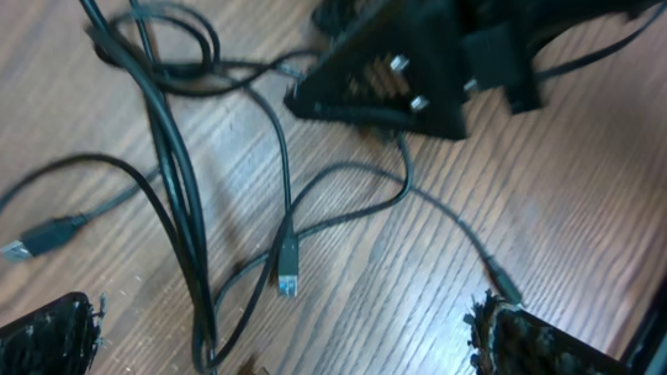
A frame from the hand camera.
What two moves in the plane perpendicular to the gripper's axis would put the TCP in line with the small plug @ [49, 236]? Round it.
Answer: Go 0.14 m to the left and 0.07 m down.
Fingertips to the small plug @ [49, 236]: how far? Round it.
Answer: About 0.20 m from the small plug @ [49, 236].
